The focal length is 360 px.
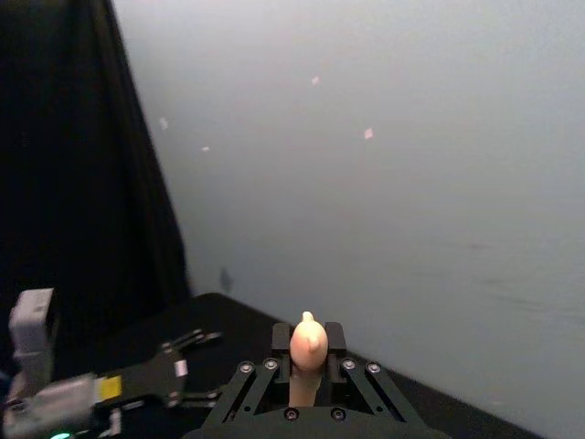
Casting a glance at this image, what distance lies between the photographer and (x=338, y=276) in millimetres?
590

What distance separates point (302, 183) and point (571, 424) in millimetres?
448

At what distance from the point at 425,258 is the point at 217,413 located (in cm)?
40.0

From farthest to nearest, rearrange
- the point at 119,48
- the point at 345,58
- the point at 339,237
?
the point at 119,48
the point at 339,237
the point at 345,58

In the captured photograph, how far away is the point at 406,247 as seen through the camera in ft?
1.56

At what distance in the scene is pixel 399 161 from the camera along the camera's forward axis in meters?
0.45

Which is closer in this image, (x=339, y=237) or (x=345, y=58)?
(x=345, y=58)

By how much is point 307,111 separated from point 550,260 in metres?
0.36

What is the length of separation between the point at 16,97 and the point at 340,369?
0.98 meters

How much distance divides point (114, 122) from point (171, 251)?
14.76 inches

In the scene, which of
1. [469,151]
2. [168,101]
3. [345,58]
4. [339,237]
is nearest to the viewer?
[469,151]

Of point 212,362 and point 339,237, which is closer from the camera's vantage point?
point 339,237

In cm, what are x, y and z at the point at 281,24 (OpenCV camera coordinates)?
(-1.3, -28.9, 52.8)

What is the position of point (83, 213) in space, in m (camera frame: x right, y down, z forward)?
(-0.524, -0.016, 0.905)

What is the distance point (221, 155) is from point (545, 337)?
0.61 metres

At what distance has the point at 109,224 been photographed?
0.95 metres

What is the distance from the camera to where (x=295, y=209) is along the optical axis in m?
0.62

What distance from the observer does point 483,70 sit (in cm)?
35.1

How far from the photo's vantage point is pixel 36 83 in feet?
2.71

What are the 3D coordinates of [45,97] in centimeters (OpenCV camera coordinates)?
(-57.8, -28.9, 84.0)

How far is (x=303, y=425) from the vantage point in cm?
9.5

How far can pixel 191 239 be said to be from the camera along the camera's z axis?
3.215 feet

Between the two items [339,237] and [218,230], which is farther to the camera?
[218,230]
